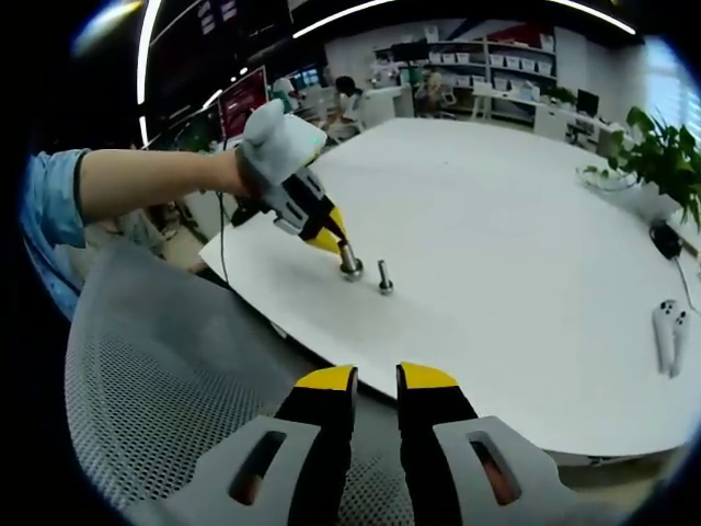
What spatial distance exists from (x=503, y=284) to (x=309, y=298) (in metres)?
0.295

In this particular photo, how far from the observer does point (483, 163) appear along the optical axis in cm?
57.0

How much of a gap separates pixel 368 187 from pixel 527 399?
1.788 ft

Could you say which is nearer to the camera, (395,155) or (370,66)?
(395,155)

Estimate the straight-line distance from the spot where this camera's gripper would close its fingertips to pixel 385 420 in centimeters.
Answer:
13.4

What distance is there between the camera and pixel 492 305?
0.279m

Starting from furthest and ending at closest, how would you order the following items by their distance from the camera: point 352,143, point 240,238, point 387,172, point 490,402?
1. point 352,143
2. point 387,172
3. point 240,238
4. point 490,402

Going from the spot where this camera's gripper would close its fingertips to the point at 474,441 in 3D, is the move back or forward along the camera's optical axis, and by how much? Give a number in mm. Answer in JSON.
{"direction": "back", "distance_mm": 78}

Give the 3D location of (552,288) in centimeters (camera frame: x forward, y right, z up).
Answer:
(26.6, 28.5, -3.9)

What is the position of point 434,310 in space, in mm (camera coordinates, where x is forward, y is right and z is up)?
(294, 92, -63)

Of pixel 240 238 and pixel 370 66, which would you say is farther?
pixel 370 66

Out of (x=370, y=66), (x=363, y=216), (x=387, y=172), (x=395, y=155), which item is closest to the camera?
(x=363, y=216)

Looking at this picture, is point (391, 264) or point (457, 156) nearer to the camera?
point (391, 264)

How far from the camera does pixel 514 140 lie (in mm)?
703

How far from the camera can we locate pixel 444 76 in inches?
127.58

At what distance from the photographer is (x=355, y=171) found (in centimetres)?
65.7

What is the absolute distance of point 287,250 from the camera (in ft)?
1.475

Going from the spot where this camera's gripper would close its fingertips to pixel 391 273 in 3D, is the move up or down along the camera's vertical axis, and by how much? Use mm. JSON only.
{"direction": "up", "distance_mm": 40}

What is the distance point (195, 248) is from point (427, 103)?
14.607 ft

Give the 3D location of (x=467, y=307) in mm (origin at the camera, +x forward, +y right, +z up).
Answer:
(286, 136, -59)

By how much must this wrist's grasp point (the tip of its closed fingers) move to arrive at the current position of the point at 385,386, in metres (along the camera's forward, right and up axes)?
(0.109, 0.011, -0.084)

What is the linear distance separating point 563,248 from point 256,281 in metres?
0.581

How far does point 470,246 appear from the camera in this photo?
36.1cm

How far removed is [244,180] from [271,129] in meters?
0.075

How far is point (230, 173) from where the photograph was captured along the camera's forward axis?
0.688 feet

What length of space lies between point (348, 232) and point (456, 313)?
25.6 cm

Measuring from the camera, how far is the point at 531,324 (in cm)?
24.2
